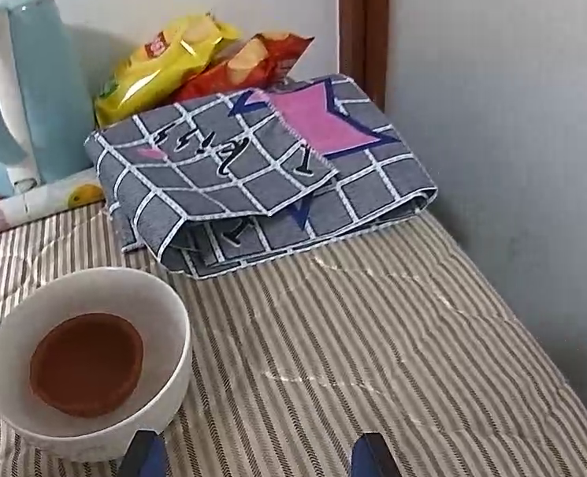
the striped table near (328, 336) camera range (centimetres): 32.2
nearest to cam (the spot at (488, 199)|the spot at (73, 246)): spot at (73, 246)
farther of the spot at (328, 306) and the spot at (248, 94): spot at (248, 94)
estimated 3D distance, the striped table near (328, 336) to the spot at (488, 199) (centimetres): 30.5
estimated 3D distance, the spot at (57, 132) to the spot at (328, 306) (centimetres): 32.2
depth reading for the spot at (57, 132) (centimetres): 44.4
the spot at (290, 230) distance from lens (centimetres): 39.9
